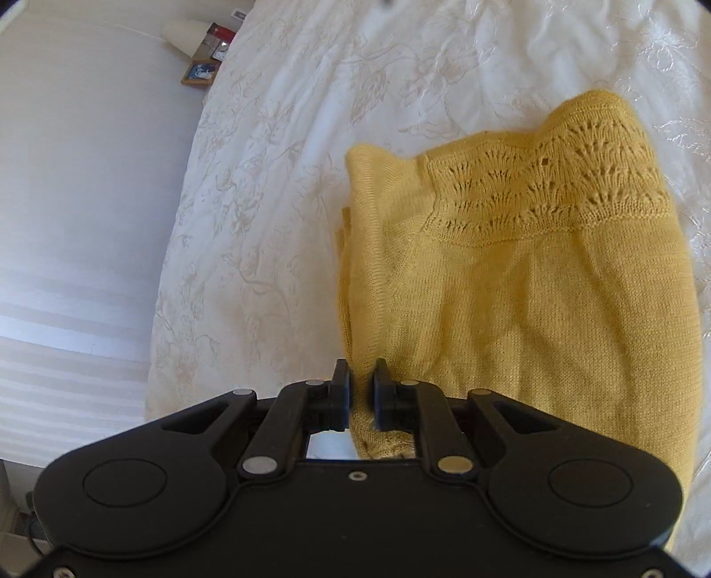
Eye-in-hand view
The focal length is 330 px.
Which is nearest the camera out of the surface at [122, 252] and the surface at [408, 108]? The surface at [408, 108]
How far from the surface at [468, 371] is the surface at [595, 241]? 0.093 m
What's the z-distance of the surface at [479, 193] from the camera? 0.177 m
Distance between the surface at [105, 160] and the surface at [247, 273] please 1.298 m
